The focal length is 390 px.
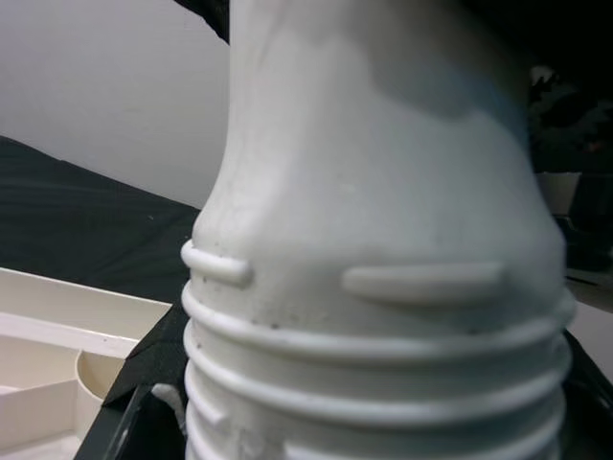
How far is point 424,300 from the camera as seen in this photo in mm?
55

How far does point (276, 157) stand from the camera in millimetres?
62

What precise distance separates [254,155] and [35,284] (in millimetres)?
260

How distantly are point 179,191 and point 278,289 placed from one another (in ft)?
1.76

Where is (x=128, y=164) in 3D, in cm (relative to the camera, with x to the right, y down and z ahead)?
(-26.5, -9.5, 56.7)

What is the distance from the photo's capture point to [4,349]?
221 millimetres

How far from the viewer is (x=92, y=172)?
589mm

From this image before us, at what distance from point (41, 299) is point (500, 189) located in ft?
0.94

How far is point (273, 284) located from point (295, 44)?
0.123 ft

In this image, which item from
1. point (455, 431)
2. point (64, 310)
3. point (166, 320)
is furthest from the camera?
point (64, 310)

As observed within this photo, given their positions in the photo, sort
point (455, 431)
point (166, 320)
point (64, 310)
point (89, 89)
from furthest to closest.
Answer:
point (89, 89)
point (64, 310)
point (166, 320)
point (455, 431)

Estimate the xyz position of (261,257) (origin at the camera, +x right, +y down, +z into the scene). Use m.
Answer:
(-0.007, 0.004, 0.059)

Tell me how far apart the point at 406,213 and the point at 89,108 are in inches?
24.77

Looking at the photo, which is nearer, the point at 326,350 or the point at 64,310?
the point at 326,350

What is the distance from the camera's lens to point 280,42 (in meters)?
0.06

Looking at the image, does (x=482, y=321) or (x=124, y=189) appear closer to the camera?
(x=482, y=321)

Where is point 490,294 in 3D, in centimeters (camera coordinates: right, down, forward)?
(2.6, 0.9, 5.6)

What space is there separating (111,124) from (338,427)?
609mm

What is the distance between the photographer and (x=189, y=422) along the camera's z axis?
0.06m

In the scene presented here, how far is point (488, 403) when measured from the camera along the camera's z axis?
0.06 m

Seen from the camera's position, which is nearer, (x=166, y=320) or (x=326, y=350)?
(x=326, y=350)

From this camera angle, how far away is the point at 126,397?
63mm

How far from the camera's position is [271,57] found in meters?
0.06
